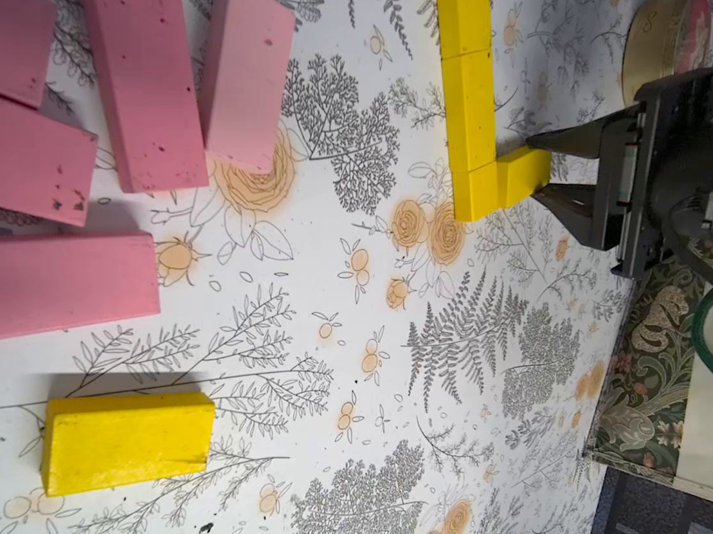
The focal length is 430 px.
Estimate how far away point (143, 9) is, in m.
0.141
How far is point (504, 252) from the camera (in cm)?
34.0
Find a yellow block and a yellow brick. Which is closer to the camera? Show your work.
Yellow block: pixel (116, 439), depth: about 16.5 cm
Yellow brick: pixel (467, 70), depth: about 24.8 cm
Depths: 16.5 < 24.8
Closer to the camera: yellow block
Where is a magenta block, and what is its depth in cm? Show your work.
Position in the image: (137, 25)
Opposite edges: (100, 89), (191, 76)
Apparent size = sqrt((191 - 100)^2 + (89 - 76)^2) = 92 px
Actual size: about 3.0 cm
Depth = focal length * actual size / apparent size = 430 * 3.0 / 92 = 14.0 cm
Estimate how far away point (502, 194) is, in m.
0.300
